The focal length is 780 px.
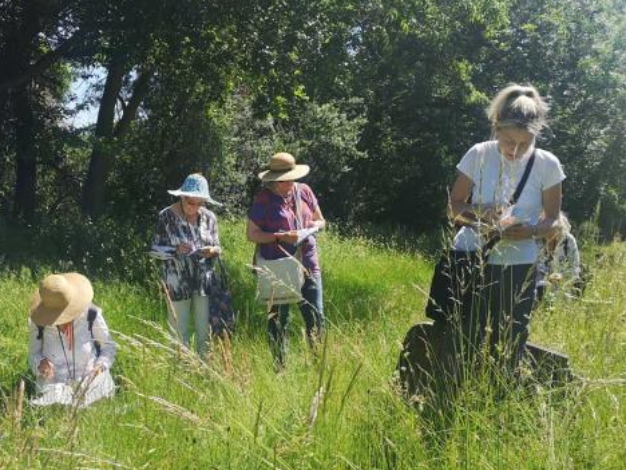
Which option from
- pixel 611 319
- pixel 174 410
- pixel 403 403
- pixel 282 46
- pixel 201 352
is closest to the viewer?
pixel 174 410

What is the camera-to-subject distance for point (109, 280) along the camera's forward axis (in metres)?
9.52

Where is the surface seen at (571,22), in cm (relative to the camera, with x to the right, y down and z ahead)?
(786, -648, 2432)

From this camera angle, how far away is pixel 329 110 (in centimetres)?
2095

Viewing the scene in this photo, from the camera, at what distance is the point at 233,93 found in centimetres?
1706

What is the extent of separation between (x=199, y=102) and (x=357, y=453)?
1324cm

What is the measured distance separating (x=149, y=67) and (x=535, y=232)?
37.5 ft

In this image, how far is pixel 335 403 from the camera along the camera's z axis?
9.29 feet

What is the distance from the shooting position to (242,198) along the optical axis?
62.7ft

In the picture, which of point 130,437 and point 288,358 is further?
point 288,358

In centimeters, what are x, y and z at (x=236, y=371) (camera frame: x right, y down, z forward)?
(-32, 57, 320)

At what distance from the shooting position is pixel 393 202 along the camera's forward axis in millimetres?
25472

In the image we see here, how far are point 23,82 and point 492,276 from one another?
11483 mm

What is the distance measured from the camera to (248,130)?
64.8ft

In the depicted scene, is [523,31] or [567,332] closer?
[567,332]

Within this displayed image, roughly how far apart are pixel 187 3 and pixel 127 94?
17.0 ft

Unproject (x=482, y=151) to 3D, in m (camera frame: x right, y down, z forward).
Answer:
(0.80, -0.39, 3.75)

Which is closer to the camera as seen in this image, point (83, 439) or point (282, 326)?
point (83, 439)

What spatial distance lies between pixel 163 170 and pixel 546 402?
14.3 meters

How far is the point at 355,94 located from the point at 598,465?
22.0 m

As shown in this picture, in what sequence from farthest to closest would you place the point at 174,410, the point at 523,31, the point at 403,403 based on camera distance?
the point at 523,31
the point at 403,403
the point at 174,410

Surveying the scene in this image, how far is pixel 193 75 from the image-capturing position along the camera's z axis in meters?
13.9

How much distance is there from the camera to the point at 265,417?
2743mm
